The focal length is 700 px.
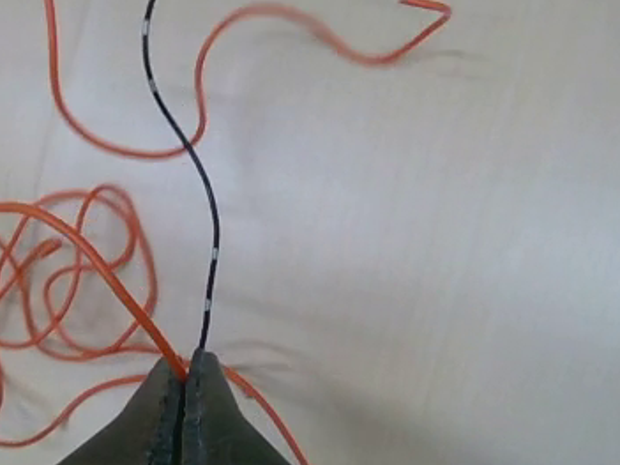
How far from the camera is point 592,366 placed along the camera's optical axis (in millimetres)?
198

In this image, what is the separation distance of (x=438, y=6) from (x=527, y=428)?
4.83 inches

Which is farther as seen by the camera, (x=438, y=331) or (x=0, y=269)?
(x=0, y=269)

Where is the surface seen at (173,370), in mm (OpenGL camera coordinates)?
(-25, -26, -128)

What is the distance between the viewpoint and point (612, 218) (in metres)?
0.201

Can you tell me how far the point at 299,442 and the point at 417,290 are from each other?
5.7 cm

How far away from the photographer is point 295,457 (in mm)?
206

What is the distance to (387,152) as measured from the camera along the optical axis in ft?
0.694

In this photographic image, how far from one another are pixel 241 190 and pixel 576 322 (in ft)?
0.335

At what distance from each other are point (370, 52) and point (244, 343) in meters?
0.095

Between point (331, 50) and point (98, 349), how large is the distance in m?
0.118

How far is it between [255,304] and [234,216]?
0.092ft

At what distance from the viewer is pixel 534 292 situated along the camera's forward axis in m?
0.202

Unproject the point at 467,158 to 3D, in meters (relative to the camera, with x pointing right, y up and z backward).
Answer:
(0.044, 0.021, -0.208)

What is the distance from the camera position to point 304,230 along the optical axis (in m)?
0.212

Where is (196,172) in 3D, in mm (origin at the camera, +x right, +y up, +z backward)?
(-36, 19, -219)

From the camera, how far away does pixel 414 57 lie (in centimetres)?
21.3

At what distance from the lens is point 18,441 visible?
0.718 ft

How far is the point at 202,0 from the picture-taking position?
8.83 inches
